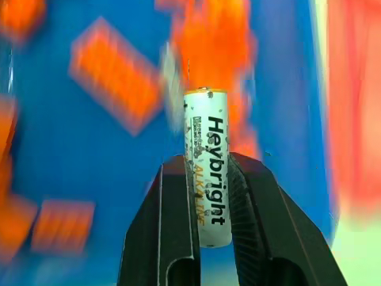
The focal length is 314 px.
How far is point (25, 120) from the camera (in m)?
0.19
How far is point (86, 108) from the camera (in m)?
0.20
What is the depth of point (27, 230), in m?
0.17
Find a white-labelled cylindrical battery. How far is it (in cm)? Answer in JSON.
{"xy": [207, 167], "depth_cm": 9.0}
